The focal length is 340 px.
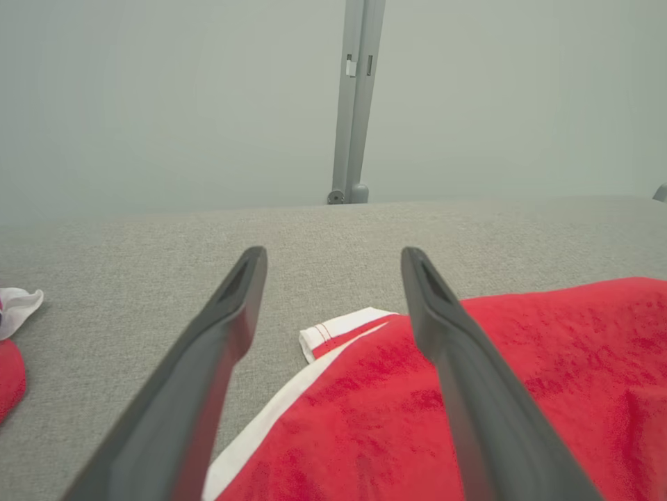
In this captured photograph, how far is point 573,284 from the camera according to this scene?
0.312 m

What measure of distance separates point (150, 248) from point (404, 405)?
0.260m

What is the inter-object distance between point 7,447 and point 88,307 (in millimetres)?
99

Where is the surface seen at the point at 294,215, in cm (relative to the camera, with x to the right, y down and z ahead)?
(-4.4, -4.1, 38.9)

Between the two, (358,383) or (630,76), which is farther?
(630,76)

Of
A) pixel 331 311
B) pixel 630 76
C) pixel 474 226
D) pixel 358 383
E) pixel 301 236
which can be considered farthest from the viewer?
pixel 630 76

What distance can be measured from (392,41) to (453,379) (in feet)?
2.191

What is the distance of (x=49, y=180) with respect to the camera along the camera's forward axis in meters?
0.580

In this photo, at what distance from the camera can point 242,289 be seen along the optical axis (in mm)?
87

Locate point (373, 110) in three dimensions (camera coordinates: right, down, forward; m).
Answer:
(0.080, -0.276, 0.666)

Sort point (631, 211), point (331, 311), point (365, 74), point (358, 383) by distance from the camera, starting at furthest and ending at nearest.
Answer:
point (365, 74)
point (631, 211)
point (331, 311)
point (358, 383)

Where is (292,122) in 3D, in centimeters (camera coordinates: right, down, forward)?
(-7.6, -24.1, 62.8)

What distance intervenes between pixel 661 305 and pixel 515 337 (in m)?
0.078

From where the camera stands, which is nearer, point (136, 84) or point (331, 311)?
point (331, 311)

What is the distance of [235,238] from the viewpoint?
334 millimetres

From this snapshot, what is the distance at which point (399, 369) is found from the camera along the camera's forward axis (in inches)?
7.47

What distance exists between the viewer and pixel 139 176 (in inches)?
24.25

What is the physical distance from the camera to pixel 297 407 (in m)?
0.184

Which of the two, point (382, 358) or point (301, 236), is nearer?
point (382, 358)

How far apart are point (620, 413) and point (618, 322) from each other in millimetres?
45

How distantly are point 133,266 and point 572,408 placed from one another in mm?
322

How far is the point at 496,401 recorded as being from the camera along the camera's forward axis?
2.46 inches

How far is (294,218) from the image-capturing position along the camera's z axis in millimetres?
381
